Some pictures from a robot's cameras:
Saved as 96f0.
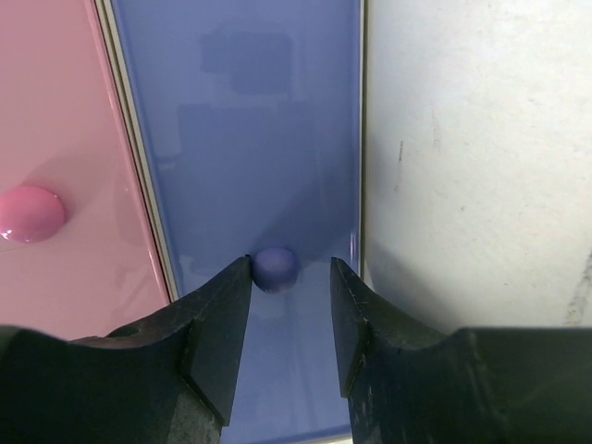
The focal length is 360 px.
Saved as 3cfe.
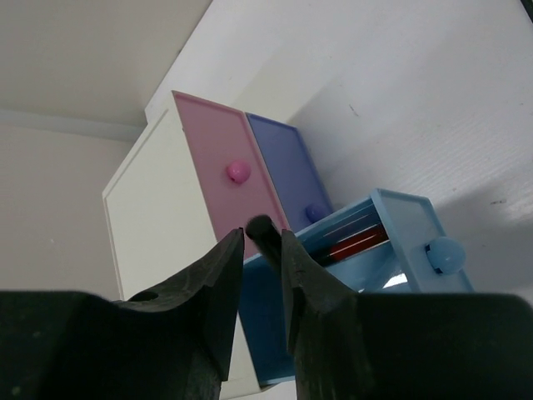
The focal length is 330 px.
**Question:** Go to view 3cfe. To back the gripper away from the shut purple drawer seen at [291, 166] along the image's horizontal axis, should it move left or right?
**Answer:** left

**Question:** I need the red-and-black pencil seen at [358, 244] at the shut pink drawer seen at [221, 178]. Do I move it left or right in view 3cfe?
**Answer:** left

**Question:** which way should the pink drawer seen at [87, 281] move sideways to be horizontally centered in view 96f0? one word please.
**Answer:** right

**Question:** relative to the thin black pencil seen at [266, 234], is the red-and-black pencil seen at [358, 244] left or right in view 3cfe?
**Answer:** right

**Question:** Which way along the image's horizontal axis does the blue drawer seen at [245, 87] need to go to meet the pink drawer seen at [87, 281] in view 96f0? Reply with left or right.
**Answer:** left

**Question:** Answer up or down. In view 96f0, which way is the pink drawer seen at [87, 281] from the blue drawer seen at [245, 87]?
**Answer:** down

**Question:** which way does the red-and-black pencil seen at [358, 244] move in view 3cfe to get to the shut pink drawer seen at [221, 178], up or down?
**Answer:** up

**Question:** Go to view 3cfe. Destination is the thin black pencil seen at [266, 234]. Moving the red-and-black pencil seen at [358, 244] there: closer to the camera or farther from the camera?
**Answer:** closer

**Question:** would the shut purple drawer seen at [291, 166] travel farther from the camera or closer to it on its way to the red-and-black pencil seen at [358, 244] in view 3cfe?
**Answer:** closer

